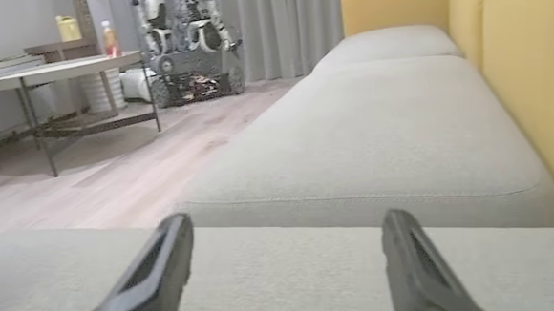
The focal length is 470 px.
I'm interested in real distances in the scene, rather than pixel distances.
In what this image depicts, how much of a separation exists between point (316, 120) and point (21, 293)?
585mm

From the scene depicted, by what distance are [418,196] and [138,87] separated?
11.043ft

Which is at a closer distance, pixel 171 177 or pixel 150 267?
pixel 150 267

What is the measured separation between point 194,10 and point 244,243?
130.72 inches

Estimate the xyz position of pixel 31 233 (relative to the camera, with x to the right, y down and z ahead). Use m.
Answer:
(-0.317, 0.101, 0.602)

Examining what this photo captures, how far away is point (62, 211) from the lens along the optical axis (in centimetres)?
169.1

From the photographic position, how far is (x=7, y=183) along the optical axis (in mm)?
2146

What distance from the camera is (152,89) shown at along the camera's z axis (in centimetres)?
347.3

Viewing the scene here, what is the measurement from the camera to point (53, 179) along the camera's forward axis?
6.873ft

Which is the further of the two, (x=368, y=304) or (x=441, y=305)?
(x=368, y=304)

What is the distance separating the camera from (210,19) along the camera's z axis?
136.26 inches

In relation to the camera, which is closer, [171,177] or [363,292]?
[363,292]

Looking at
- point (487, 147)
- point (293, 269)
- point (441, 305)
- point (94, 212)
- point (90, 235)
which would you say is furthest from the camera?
point (94, 212)

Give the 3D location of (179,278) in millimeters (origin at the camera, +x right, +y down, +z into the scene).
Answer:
(-20, 25, 95)

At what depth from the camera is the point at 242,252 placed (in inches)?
17.15

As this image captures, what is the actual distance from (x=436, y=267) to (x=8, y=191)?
7.482ft

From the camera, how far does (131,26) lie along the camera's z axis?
4084mm

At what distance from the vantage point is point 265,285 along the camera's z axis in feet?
1.195

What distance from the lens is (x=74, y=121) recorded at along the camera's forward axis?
3.017 m

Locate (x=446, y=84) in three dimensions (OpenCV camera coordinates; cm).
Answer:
(38.4, -16.0, 107.8)

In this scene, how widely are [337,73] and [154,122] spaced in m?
1.796

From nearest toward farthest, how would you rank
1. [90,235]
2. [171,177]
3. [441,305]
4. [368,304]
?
[441,305] < [368,304] < [90,235] < [171,177]

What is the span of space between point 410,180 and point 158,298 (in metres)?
0.571
